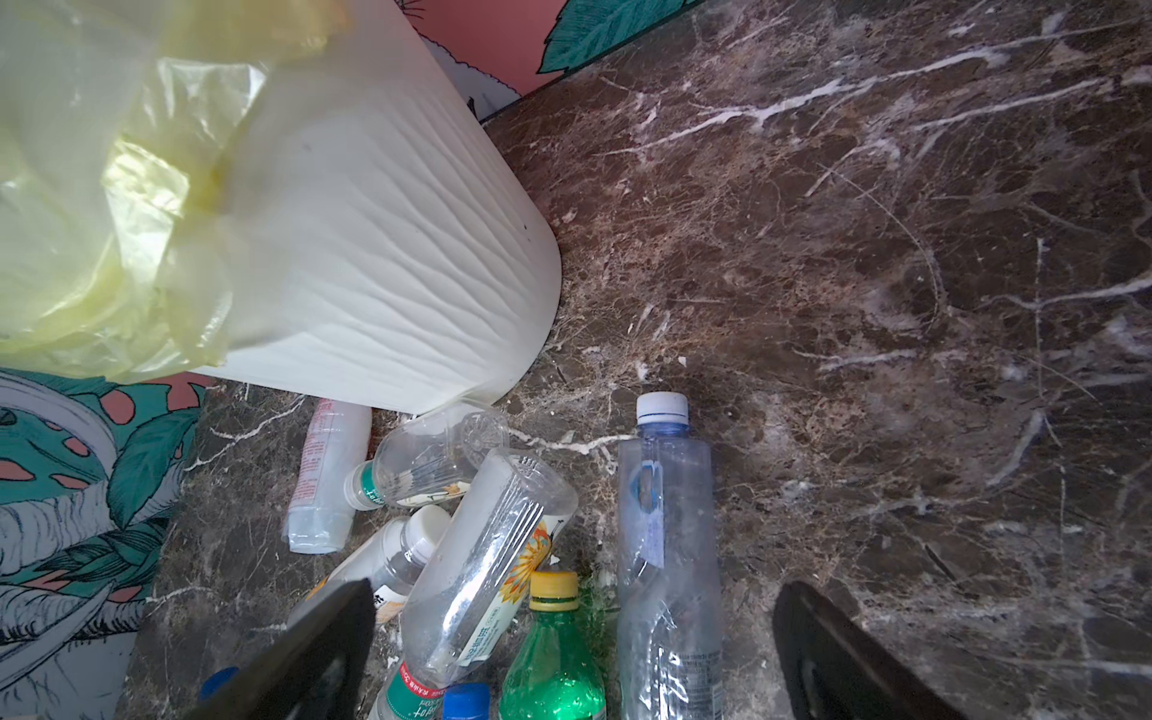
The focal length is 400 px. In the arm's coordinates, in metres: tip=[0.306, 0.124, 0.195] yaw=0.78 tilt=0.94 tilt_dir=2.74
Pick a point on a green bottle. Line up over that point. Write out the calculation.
Green bottle: at (554, 686)
Going straight down, the gripper lands at: (698, 571)
Gap right in the image ≈ -0.084 m
Gap up in the image ≈ -0.056 m
Image right, in the arm's axes = (cos(yaw), sin(yaw)) = (cos(0.78), sin(0.78)) = (0.711, 0.703)
Image up, in the arm's axes = (-sin(yaw), cos(yaw)) = (-0.703, 0.711)
Move = gap right × image right + gap up × image up = -0.084 × (0.711, 0.703) + (-0.056) × (-0.703, 0.711) = (-0.020, -0.099) m
Target = tip + move = (0.306, 0.124) + (-0.020, -0.099) = (0.286, 0.025) m
Distance to move = √((-0.020)² + (-0.099)²) = 0.101 m
Lined up before the move (within 0.02 m)? 0.101 ≥ 0.02, so no
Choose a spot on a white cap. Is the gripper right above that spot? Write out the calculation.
White cap: at (657, 406)
Going straight down, the gripper lands at: (698, 571)
Gap right in the image ≈ -0.015 m
Gap up in the image ≈ 0.085 m
Image right, in the arm's axes = (cos(yaw), sin(yaw)) = (cos(0.78), sin(0.78)) = (0.711, 0.703)
Image up, in the arm's axes = (-sin(yaw), cos(yaw)) = (-0.703, 0.711)
Move = gap right × image right + gap up × image up = -0.015 × (0.711, 0.703) + 0.085 × (-0.703, 0.711) = (-0.070, 0.050) m
Target = tip + move = (0.306, 0.124) + (-0.070, 0.050) = (0.236, 0.174) m
Distance to move = √((-0.070)² + 0.050²) = 0.086 m
Lined up (within 0.02 m)? 0.086 ≥ 0.02, so no
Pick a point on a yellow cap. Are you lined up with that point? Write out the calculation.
Yellow cap: at (554, 586)
Going straight down, the gripper lands at: (698, 571)
Gap right in the image ≈ -0.088 m
Gap up in the image ≈ -0.010 m
Image right, in the arm's axes = (cos(yaw), sin(yaw)) = (cos(0.78), sin(0.78)) = (0.711, 0.703)
Image up, in the arm's axes = (-sin(yaw), cos(yaw)) = (-0.703, 0.711)
Move = gap right × image right + gap up × image up = -0.088 × (0.711, 0.703) + (-0.010) × (-0.703, 0.711) = (-0.056, -0.069) m
Target = tip + move = (0.306, 0.124) + (-0.056, -0.069) = (0.250, 0.055) m
Distance to move = √((-0.056)² + (-0.069)²) = 0.089 m
Lined up (within 0.02 m)? 0.089 ≥ 0.02, so no
